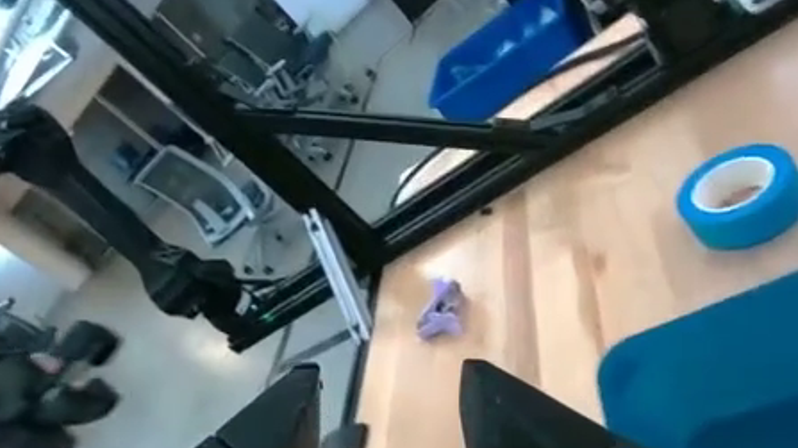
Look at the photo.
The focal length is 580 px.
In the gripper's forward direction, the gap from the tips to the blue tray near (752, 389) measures 14.3 cm.
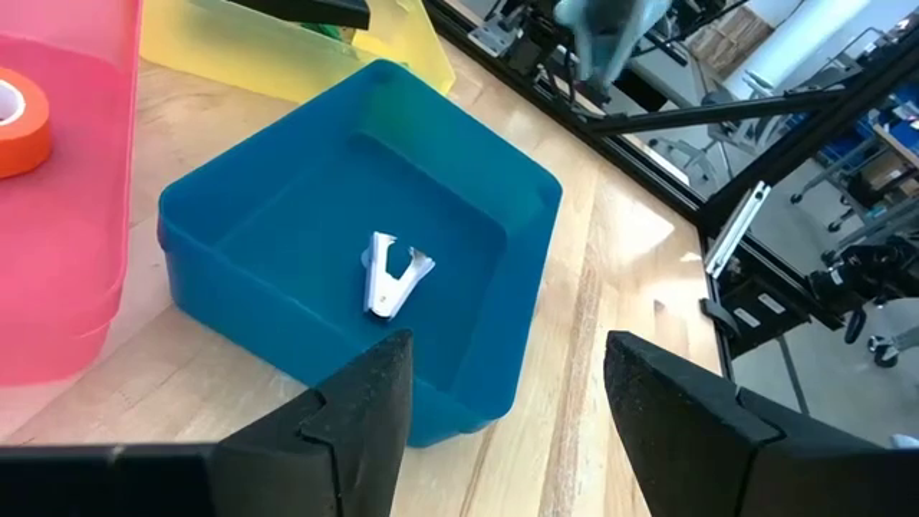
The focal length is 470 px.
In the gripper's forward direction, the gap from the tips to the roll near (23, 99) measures 15.4 cm.
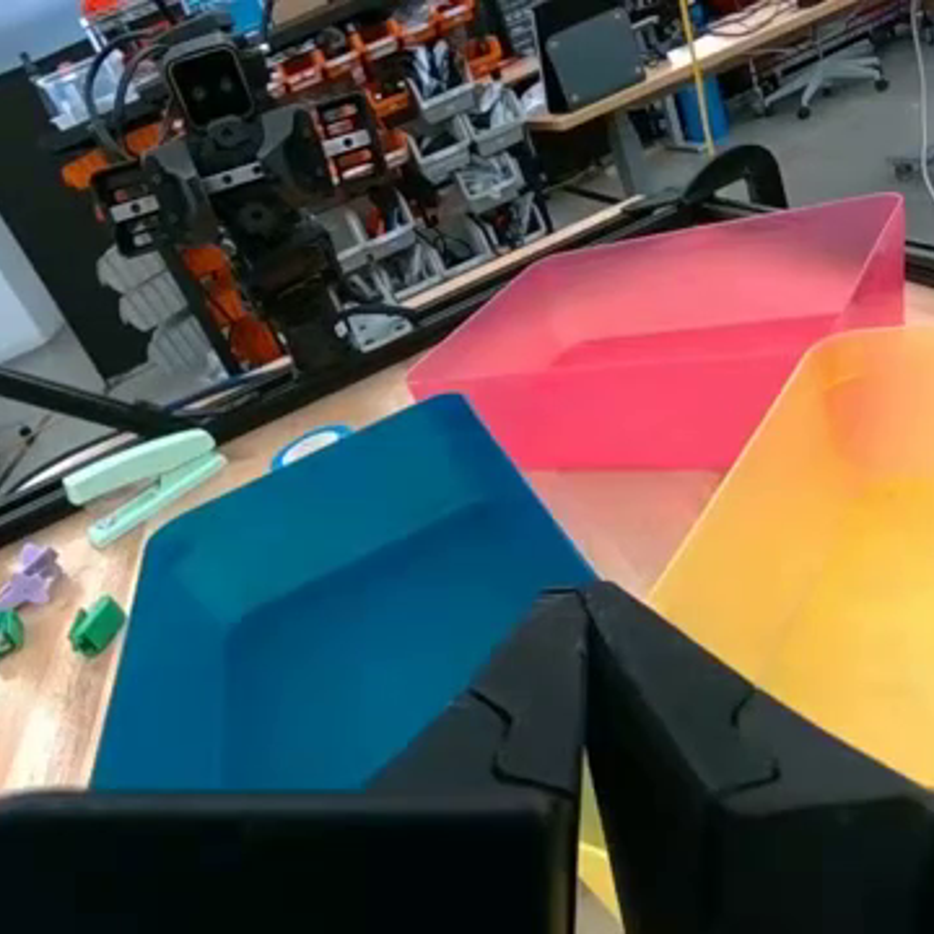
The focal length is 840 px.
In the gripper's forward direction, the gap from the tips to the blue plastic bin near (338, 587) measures 31.9 cm.
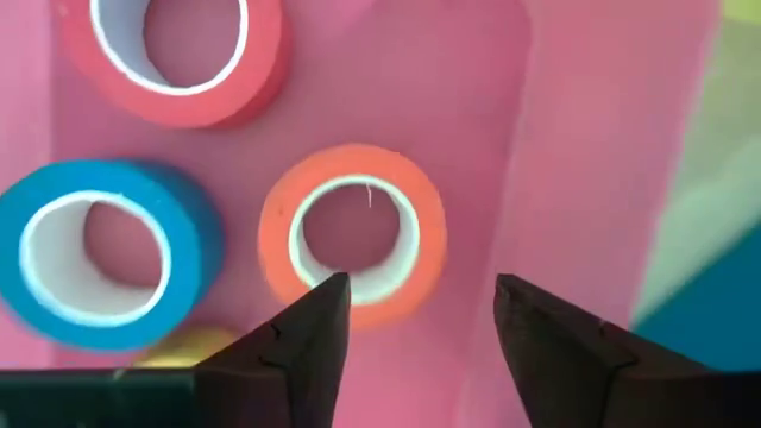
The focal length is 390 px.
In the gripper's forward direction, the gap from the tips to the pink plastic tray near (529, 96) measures 4.9 cm.
